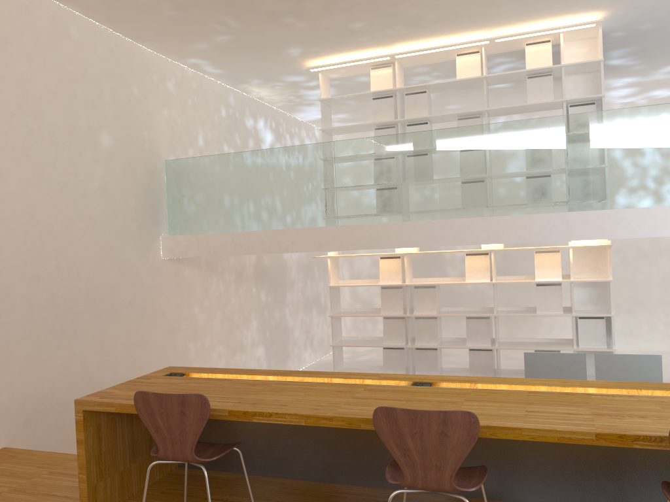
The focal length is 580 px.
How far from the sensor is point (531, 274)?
31.6 ft

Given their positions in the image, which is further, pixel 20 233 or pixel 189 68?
pixel 189 68

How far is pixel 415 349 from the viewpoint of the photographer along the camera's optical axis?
20.4 ft

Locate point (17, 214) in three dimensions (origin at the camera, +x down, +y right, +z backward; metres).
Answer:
(-0.26, -2.31, -4.21)

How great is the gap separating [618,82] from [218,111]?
534cm

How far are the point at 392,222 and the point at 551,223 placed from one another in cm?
131

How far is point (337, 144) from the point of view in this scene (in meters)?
5.21

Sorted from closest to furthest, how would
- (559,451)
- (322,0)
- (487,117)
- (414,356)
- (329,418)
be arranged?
(329,418), (559,451), (322,0), (487,117), (414,356)

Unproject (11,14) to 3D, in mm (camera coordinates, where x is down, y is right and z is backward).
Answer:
(-1727, -2362, -4236)

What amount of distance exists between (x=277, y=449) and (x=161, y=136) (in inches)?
146

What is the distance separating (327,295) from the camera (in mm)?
10000

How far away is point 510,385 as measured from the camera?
271cm

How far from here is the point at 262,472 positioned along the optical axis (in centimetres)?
330

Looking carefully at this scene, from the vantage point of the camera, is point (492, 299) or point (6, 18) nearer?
point (6, 18)

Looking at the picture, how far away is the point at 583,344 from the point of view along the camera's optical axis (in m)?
5.62

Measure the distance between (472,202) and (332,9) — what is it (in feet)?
6.70

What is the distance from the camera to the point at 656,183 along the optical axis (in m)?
4.35

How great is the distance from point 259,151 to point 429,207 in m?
1.71

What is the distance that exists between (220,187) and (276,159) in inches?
25.7

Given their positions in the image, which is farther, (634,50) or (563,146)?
(634,50)

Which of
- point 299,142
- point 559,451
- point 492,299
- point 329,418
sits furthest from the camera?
point 492,299

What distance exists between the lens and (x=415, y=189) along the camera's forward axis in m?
4.98

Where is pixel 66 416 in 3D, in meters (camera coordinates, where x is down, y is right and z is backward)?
(1.30, -2.11, -4.56)
